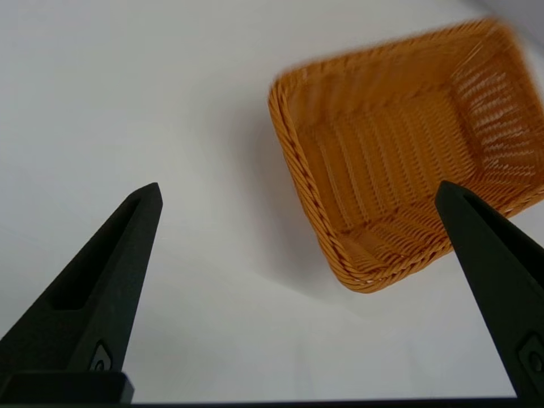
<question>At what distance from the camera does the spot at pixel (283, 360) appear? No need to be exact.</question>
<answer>Approximately 36 centimetres.</answer>
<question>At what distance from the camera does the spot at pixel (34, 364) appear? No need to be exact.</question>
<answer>Approximately 6 centimetres.</answer>
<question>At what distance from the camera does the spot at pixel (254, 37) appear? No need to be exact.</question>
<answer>Approximately 40 centimetres.</answer>
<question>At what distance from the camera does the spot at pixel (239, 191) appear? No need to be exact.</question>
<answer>Approximately 37 centimetres.</answer>
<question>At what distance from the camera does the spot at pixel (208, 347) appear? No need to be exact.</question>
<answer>Approximately 34 centimetres.</answer>
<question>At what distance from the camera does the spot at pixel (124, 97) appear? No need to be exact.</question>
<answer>Approximately 35 centimetres.</answer>
